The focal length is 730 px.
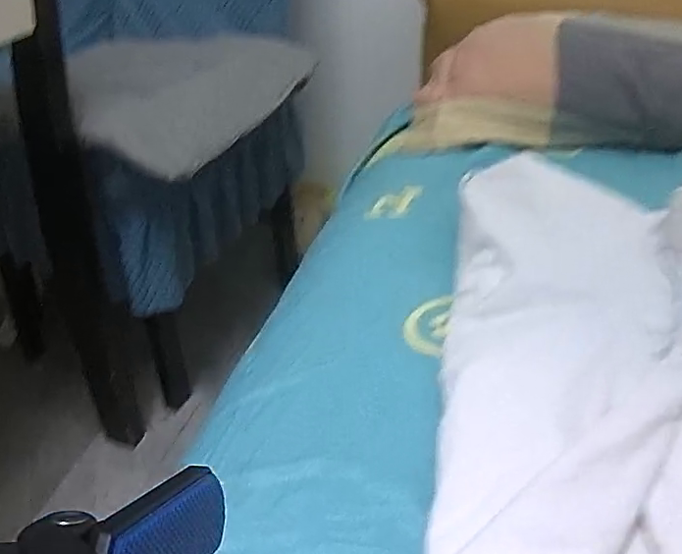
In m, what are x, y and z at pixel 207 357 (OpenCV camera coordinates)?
(-0.217, 0.127, 1.163)

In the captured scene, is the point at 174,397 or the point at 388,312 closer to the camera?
the point at 388,312

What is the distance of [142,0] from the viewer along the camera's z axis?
3.829 feet

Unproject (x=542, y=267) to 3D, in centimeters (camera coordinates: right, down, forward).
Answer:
(13.6, -0.7, 48.2)

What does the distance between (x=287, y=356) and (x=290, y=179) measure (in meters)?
0.753

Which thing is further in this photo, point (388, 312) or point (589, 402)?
point (388, 312)

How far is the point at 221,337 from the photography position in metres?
1.206

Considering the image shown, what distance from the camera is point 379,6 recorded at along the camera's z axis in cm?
124.3

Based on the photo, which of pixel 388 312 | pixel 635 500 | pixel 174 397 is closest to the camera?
pixel 635 500

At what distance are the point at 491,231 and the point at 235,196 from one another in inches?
23.58

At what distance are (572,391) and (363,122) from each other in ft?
3.389

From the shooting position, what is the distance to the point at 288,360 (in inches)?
19.25

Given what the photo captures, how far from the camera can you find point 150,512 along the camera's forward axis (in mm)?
110

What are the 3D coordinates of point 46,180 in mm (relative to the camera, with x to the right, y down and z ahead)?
(-345, -112, 798)

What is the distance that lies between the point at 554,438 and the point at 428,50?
854 millimetres

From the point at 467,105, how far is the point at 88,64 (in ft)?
2.003

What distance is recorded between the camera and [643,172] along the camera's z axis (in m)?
0.712

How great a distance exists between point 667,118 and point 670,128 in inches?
0.46

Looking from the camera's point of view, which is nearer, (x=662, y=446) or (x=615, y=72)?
(x=662, y=446)

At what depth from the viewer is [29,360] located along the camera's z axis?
1.179m

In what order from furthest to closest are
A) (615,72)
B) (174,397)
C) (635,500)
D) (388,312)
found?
(174,397) → (615,72) → (388,312) → (635,500)

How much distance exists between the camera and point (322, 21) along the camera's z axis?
1294 mm

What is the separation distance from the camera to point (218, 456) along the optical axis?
0.419m
